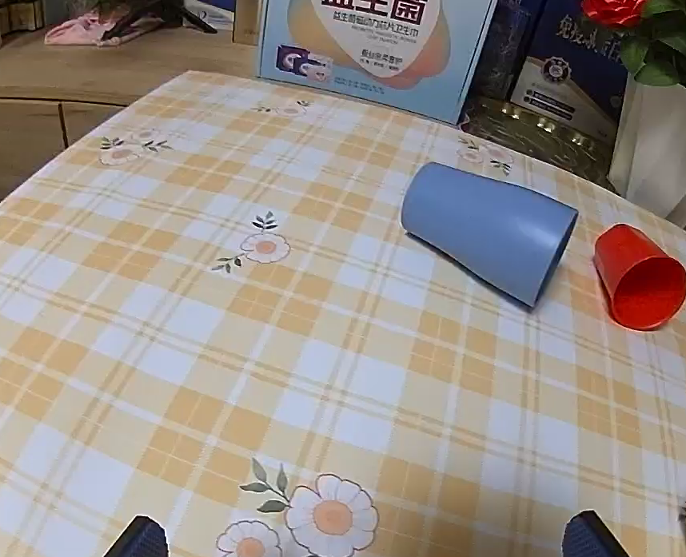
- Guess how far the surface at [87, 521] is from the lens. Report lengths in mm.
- 173 millimeters
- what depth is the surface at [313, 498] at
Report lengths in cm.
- 20.0 centimeters
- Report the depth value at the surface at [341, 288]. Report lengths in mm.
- 301 millimeters
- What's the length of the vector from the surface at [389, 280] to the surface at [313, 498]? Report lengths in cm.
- 15.5 centimeters
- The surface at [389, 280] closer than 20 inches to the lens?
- Yes
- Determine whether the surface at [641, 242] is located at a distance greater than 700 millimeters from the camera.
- No
